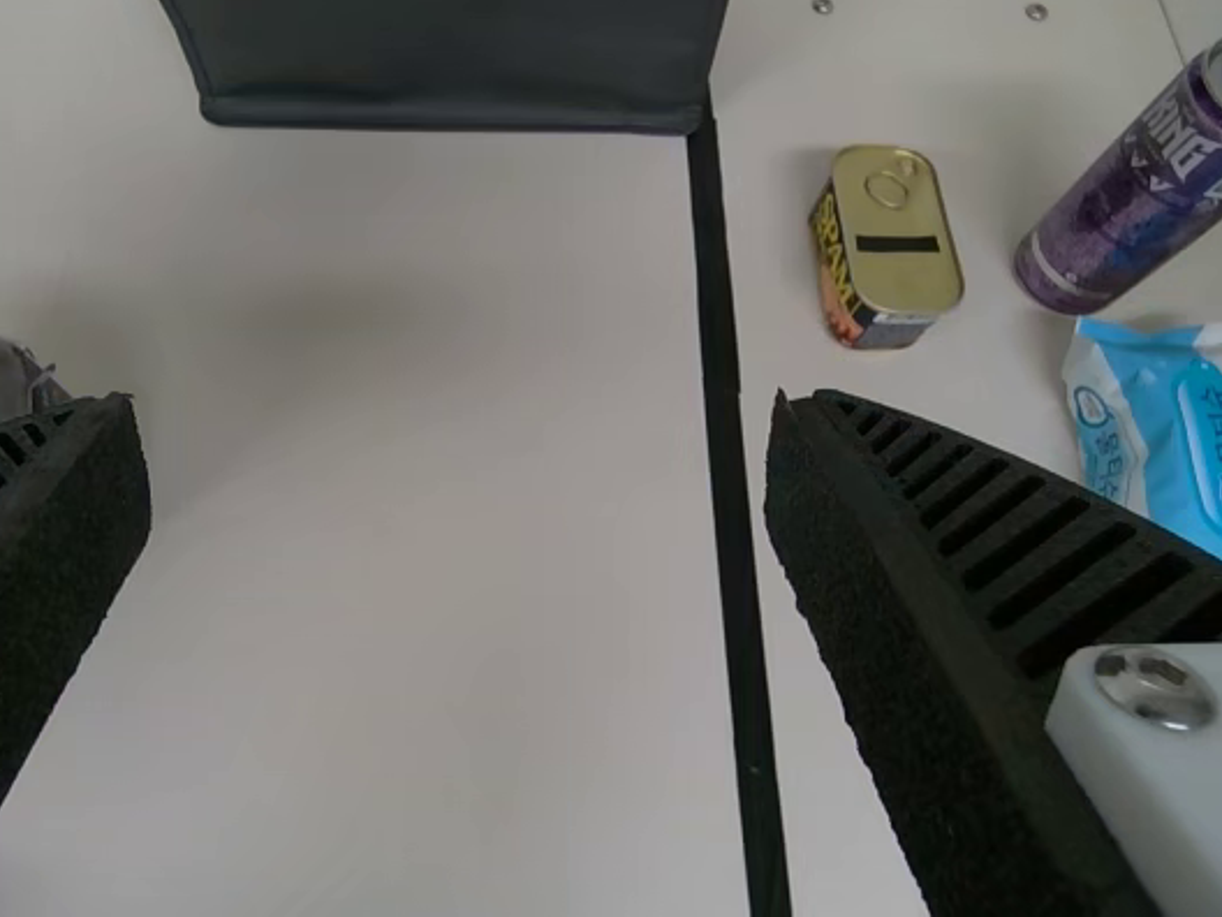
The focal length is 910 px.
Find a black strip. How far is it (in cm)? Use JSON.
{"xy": [709, 211], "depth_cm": 51.8}
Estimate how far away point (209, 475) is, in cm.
44.9
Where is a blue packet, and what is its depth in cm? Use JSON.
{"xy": [1165, 406], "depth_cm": 41.4}
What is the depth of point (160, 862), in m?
0.378
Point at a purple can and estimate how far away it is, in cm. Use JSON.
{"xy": [1181, 170], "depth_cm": 38.7}
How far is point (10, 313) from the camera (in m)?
0.485
